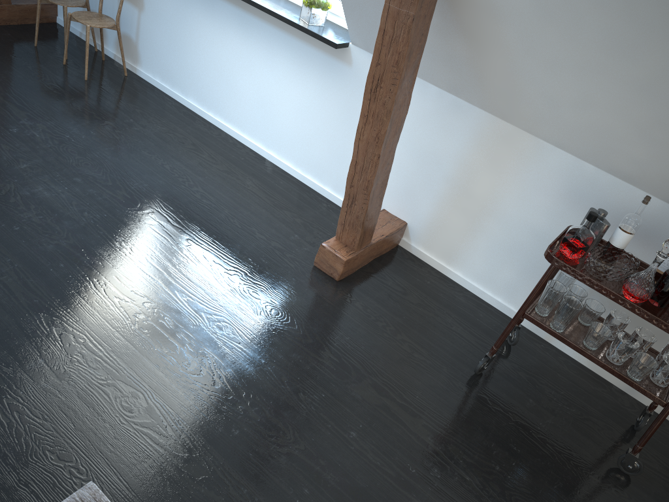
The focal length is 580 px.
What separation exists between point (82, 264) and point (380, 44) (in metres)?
1.65

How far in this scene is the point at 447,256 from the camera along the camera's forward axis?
333 cm

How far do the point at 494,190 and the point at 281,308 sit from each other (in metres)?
1.26

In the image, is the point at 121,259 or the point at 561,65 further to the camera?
the point at 121,259

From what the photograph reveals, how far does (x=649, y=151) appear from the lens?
2.35 m

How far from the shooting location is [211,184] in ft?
11.5

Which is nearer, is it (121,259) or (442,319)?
(121,259)

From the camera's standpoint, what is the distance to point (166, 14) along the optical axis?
405 cm

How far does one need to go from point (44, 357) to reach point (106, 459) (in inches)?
20.6

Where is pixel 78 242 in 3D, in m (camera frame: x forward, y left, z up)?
(2.78, 1.23, 0.04)

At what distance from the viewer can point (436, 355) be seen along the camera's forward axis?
2803 millimetres

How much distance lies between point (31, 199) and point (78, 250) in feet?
1.54

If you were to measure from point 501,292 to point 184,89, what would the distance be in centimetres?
265

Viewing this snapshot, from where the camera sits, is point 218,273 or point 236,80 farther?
point 236,80

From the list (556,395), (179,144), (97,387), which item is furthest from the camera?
(179,144)

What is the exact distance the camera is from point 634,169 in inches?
98.8

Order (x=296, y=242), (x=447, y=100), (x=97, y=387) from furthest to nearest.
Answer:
(x=296, y=242) → (x=447, y=100) → (x=97, y=387)

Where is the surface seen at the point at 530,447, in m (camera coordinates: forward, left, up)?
(2.49, -0.84, -0.84)

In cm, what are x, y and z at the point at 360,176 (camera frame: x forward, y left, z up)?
(278, -12, 36)

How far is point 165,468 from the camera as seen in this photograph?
1989 mm

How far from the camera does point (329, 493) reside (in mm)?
2075

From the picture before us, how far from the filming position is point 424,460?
230 centimetres

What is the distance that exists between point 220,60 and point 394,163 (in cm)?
147
